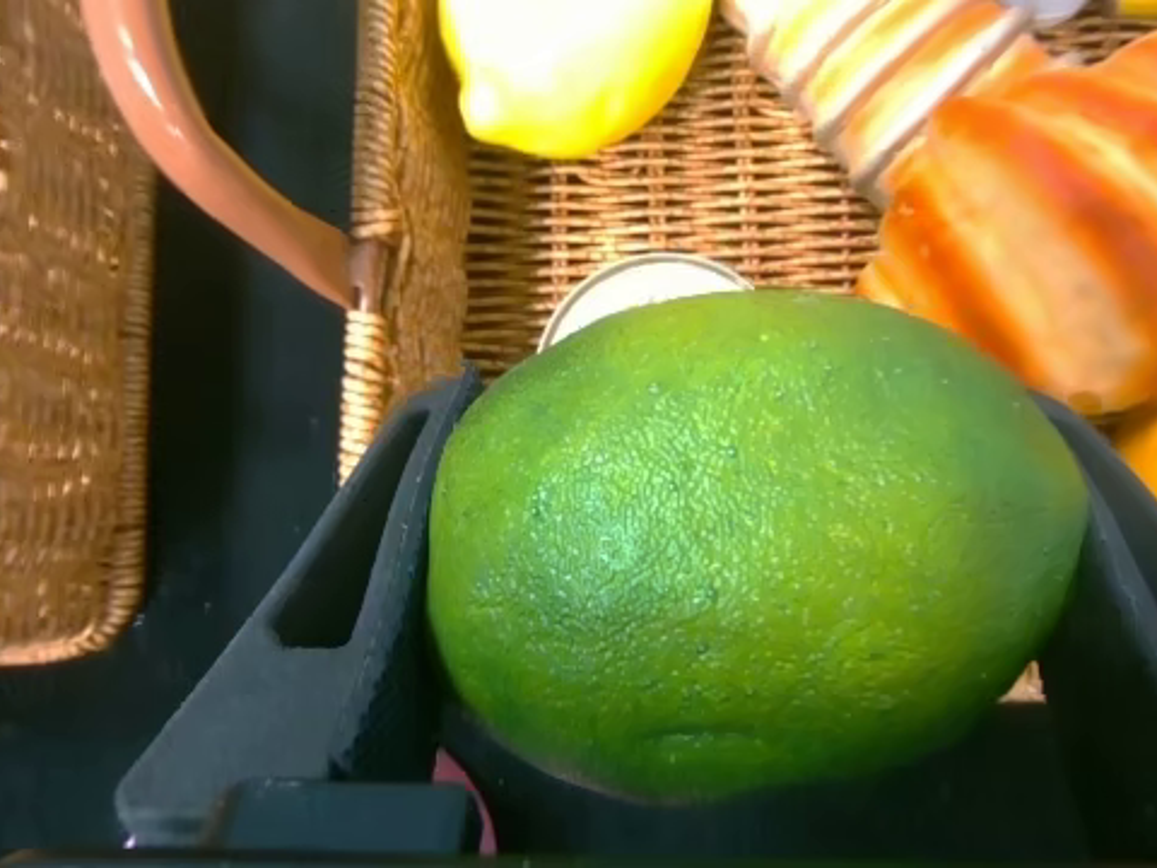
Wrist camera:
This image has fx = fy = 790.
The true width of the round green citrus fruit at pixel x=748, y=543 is 7.3 cm.
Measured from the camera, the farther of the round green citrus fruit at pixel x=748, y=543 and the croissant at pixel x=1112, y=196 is the croissant.
